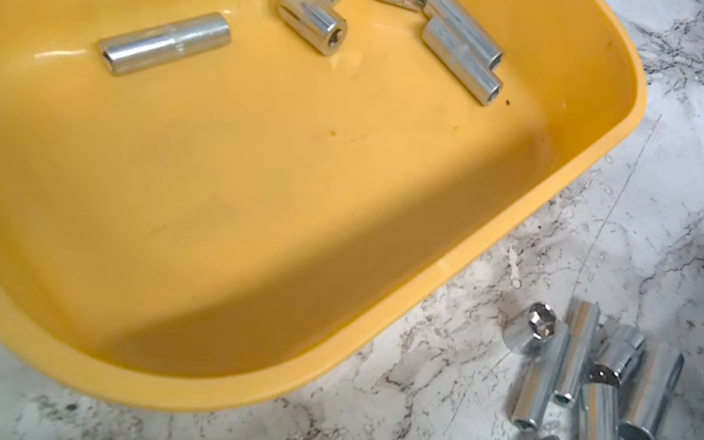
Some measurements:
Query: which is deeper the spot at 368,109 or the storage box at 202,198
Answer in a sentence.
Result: Between the spot at 368,109 and the storage box at 202,198, the object deeper in the scene is the spot at 368,109.
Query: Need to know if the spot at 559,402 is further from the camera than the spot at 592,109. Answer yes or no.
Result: No
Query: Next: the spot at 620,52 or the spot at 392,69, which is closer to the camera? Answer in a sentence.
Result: Of the spot at 620,52 and the spot at 392,69, the lower depth value goes to the spot at 620,52.
